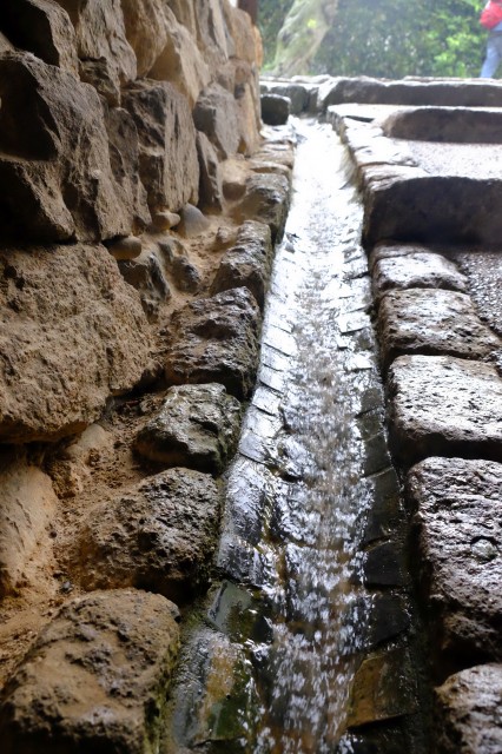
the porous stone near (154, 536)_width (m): 0.238
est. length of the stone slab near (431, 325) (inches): 10.3
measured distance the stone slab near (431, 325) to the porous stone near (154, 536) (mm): 875
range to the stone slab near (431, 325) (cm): 188.3
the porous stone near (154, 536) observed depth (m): 1.279
